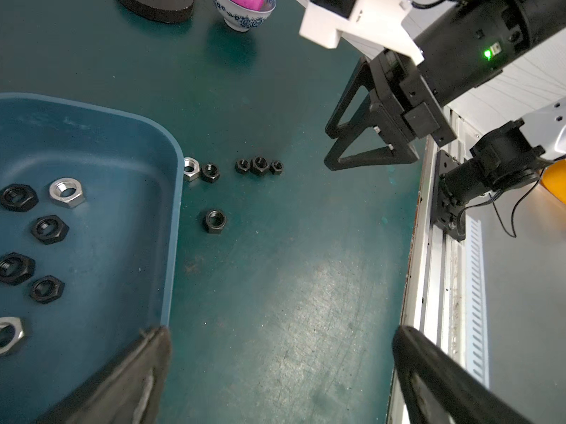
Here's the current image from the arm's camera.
Prompt: Which way does the dark nut at <18, 198> travel if it's shoved outward, away from the photo's middle, left or right?
Response: left

Prompt: Say the silver nut at <67, 195> is blown leftward. Does it drift toward the middle or the edge of the image?
Response: the edge

